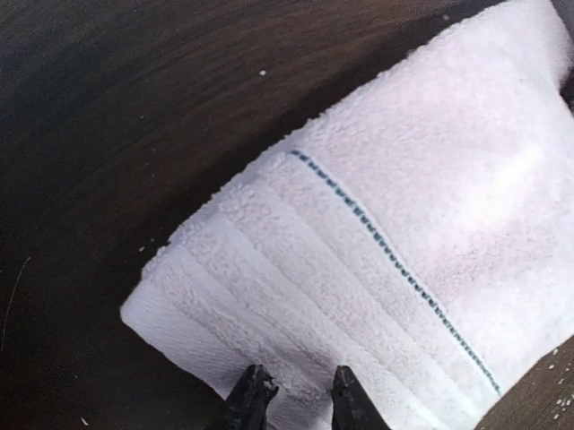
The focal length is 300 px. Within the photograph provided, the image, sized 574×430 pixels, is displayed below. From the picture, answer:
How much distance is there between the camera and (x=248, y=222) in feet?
0.286

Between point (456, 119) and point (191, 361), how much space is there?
5.35 inches

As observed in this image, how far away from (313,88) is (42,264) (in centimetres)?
13.5

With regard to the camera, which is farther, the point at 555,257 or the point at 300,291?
the point at 555,257

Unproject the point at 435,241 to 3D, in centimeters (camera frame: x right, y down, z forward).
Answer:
(5.3, 0.6, 10.4)

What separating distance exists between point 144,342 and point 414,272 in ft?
0.343

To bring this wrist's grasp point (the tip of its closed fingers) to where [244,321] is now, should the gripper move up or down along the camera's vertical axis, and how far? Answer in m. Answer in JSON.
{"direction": "up", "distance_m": 0.023}

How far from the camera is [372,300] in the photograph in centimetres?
9.9

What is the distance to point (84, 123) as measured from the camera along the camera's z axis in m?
0.101

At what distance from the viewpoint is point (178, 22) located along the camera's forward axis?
4.24 inches

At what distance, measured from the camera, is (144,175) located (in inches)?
4.07

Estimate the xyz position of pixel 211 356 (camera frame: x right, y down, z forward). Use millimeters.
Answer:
(-27, 43, 89)

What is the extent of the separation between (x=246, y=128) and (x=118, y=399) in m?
0.123

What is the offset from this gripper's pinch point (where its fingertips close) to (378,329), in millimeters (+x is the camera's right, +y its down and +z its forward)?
(29, -16, 7)

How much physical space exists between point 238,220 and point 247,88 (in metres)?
0.058

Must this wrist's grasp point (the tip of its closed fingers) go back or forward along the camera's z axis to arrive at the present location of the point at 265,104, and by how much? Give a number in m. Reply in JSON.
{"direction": "forward", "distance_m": 0.017}

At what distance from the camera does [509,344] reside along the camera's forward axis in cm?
11.0

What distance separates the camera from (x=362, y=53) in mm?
117

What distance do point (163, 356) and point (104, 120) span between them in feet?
0.319

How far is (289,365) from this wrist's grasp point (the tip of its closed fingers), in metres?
0.006

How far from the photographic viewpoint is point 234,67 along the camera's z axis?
4.32 inches

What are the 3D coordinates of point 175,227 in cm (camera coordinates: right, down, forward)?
(-4.3, 0.1, 10.4)

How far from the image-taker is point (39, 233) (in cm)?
9.6
